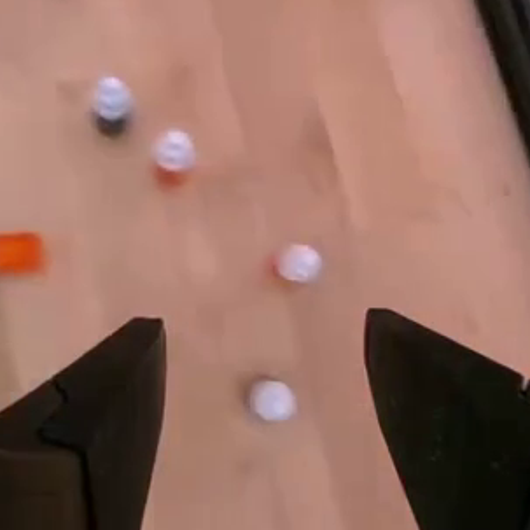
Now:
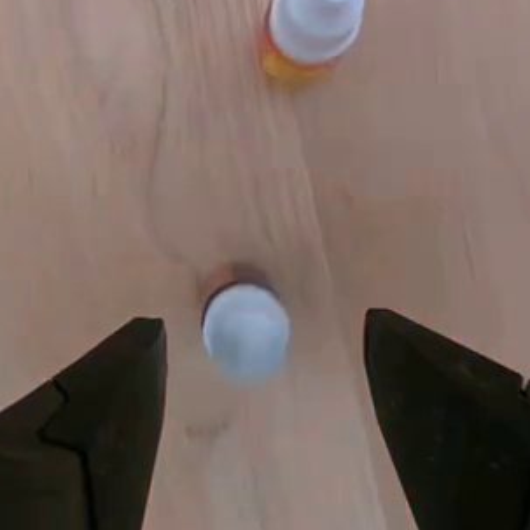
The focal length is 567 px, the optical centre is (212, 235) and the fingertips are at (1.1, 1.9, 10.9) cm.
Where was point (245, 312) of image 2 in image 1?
[270, 393]
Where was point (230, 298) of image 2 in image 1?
[261, 387]
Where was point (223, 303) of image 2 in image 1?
[257, 389]
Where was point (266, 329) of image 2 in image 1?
[282, 398]
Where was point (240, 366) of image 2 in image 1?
[271, 415]
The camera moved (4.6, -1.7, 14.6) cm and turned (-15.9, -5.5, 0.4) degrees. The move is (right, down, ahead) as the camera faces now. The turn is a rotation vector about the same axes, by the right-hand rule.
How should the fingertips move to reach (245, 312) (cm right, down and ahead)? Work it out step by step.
Match in image 1: (270, 393)
Lens distortion: small
Without the rotation = (270, 393) rotated by (15.9, 5.5, -0.4) degrees = (323, 232)
Disparity in y = 232 - 312 = -80 px
Pixels from centre = 232 - 235 = -3 px
Depth = (focal length * move down - pixels from centre * move ahead) / disparity = (567 * (-1.7) - (-3) * 14.6) / (-80) = (-963.9 - (-43.8)) / (-80) = -920.1 / (-80) = 11.5 cm
Right of the camera = (x - centre x) * depth / focal length = (245 - 212) * 11.5 / 567 = 0.7 cm
Down from the camera = (y - centre y) * depth / focal length = (312 - 235) * 11.5 / 567 = 1.6 cm
From the fingertips = (right, down, depth) - fingertips = (0.7, 1.6, 11.5) - (1.1, 1.9, 10.9) = (-0.4, -0.3, 0.6) cm
If I closed now, would that point be between the fingertips? maybe
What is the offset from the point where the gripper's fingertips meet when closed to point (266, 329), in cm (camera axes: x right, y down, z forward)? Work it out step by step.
Match in image 1: (282, 398)
Lens distortion: small
Without the rotation = (282, 398) rotated by (15.9, 5.5, -0.4) degrees = (335, 237)
Disparity in y = 237 - 329 = -92 px
Pixels from centre = 237 - 235 = 2 px
Depth = (focal length * move down - pixels from centre * move ahead) / disparity = (567 * (-1.7) - 2 * 14.6) / (-92) = (-963.9 - 29.2) / (-92) = -993.1 / (-92) = 10.8 cm
Right of the camera = (x - centre x) * depth / focal length = (266 - 212) * 10.8 / 567 = 1.0 cm
Down from the camera = (y - centre y) * depth / focal length = (329 - 235) * 10.8 / 567 = 1.8 cm
From the fingertips = (right, down, depth) - fingertips = (1.0, 1.8, 10.8) - (1.1, 1.9, 10.9) = (-0.1, -0.1, -0.1) cm
If I closed now, would that point be between the fingertips? yes
